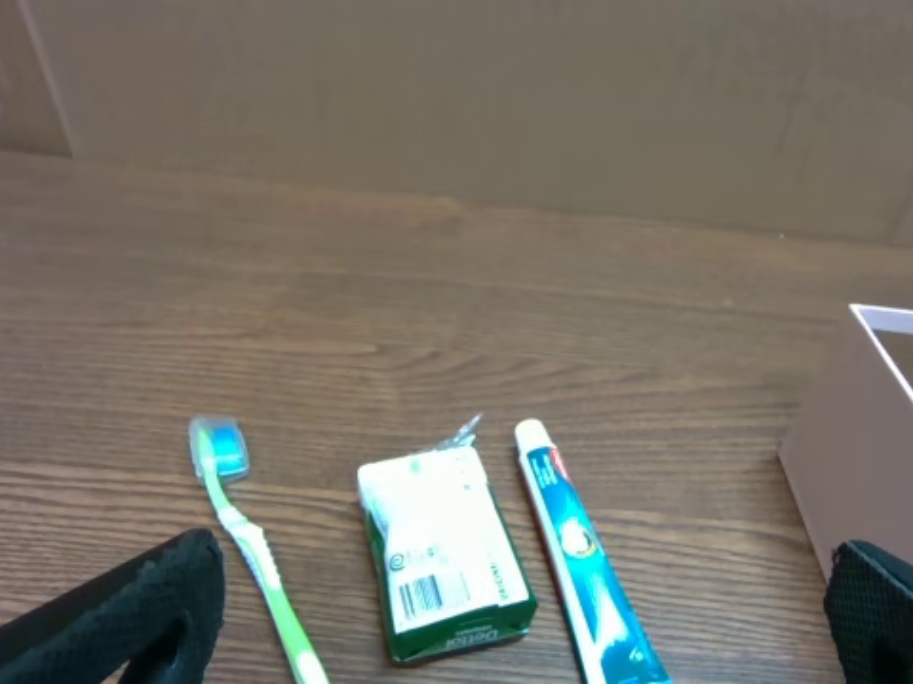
[INFO] distance from fingertips to the green toothbrush: 213 mm
[INFO] L/R of the toothpaste tube w.r.t. gripper: right
[INFO] the green packet left-right relation to gripper: left
[INFO] the container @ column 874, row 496 lateral offset from jaws: 143 mm to the right
